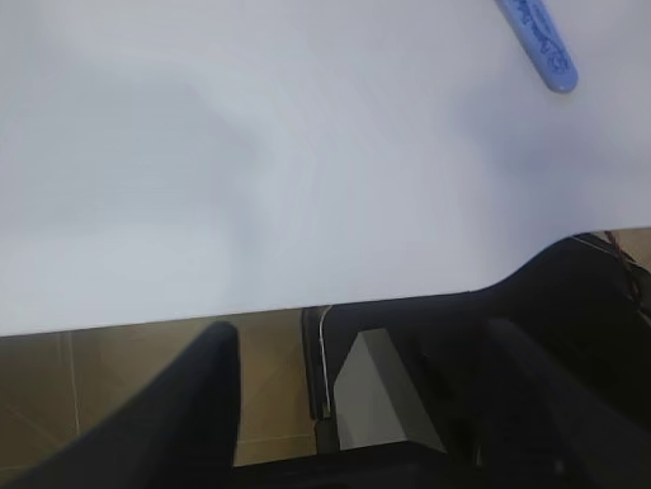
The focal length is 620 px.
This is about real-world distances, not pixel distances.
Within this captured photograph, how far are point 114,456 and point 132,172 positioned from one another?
9.09 inches

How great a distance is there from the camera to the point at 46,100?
0.935 ft

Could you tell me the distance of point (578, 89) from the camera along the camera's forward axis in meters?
0.30

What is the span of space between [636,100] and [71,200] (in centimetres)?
27.7

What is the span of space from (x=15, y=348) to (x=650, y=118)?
926 mm

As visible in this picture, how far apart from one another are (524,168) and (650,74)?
0.259ft

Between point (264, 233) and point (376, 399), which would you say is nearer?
point (264, 233)

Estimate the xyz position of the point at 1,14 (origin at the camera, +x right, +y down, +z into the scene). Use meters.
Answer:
(-0.144, -0.102, 0.279)

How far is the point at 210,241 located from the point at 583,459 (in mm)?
240

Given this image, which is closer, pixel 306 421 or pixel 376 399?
pixel 376 399

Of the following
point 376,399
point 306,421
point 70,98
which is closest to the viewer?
point 70,98

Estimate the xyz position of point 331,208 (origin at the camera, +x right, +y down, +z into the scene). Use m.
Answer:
(0.003, -0.017, 0.301)

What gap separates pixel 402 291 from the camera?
0.31 m

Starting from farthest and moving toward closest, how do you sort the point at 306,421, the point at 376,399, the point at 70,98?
the point at 306,421 > the point at 376,399 > the point at 70,98

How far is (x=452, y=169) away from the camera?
0.994 ft

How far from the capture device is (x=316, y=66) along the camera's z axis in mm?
292

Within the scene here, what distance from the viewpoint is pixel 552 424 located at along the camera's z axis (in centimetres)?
8.4

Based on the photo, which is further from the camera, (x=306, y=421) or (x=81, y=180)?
(x=306, y=421)

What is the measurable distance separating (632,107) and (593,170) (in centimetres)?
3.7

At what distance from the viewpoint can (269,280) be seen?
0.993 ft

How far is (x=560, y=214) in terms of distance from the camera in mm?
310

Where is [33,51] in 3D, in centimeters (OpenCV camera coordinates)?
(-13.1, -8.7, 28.2)

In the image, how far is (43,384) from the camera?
97.2 centimetres
